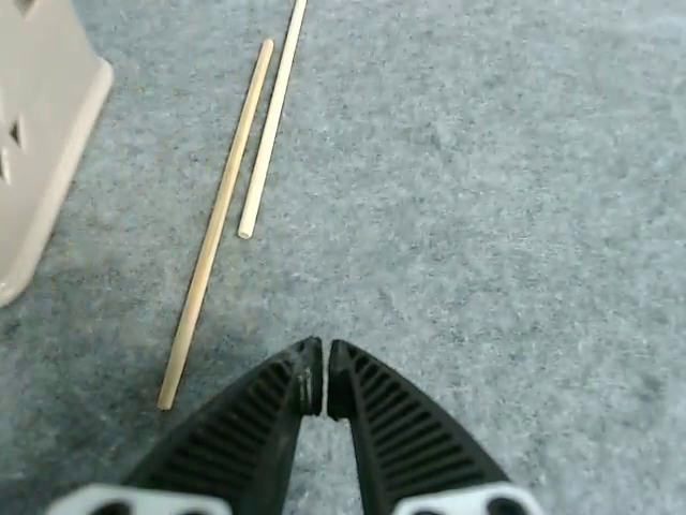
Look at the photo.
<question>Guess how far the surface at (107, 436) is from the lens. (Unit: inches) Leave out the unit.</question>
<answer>6.2</answer>
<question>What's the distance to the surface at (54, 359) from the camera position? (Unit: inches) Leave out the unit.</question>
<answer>6.6</answer>
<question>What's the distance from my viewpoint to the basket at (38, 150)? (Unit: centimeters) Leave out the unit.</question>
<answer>19.3</answer>
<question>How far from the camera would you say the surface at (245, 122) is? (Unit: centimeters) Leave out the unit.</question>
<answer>22.8</answer>
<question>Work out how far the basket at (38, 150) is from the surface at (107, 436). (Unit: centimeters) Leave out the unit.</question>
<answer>11.6</answer>
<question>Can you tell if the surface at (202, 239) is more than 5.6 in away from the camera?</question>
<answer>Yep.</answer>
